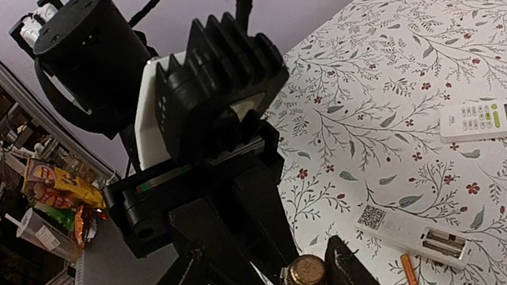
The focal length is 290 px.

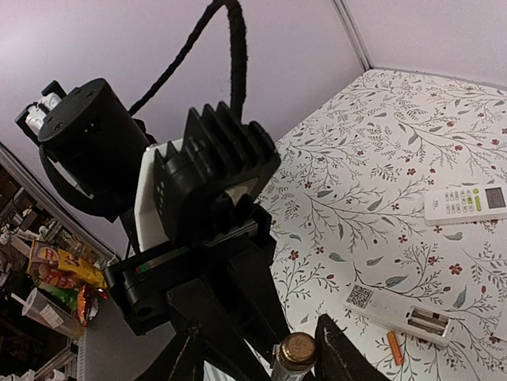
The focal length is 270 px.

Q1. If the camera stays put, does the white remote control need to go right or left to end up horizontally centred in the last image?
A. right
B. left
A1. B. left

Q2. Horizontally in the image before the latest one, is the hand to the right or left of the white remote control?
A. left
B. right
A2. A. left

